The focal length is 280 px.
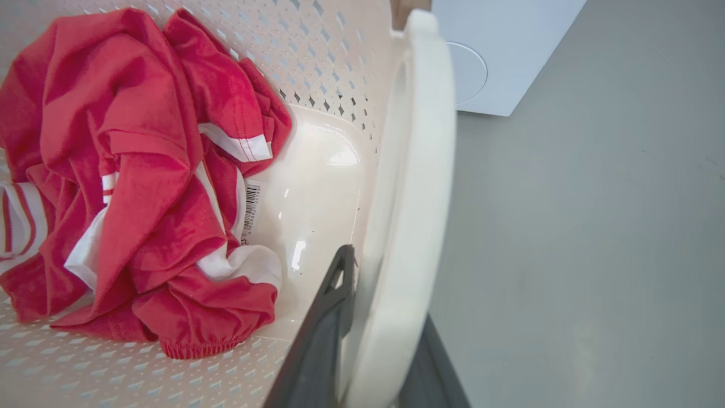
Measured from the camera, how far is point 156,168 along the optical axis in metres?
0.131

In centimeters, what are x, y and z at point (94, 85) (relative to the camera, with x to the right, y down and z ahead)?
(-13.2, -6.9, 13.0)

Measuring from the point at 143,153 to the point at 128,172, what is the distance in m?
0.011

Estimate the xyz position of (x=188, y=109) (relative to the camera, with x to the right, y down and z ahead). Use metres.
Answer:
(-0.093, -0.062, 0.146)

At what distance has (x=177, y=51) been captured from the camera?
0.150 metres

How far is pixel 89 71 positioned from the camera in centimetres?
13.4

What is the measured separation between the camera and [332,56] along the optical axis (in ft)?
0.507

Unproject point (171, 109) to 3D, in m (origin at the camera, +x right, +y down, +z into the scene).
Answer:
(-0.095, -0.058, 0.135)

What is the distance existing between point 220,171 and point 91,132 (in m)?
0.062

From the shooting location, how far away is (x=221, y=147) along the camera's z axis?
0.576ft

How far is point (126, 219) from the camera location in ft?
0.422

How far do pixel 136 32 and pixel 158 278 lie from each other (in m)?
0.128

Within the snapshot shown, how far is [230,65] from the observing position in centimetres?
16.0

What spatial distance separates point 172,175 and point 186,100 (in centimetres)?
4.4

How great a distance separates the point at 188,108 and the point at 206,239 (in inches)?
2.77

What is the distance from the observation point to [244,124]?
0.552 feet

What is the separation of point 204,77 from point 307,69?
0.059m

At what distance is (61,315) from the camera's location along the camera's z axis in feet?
0.492

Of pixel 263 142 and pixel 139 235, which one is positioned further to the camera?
pixel 263 142
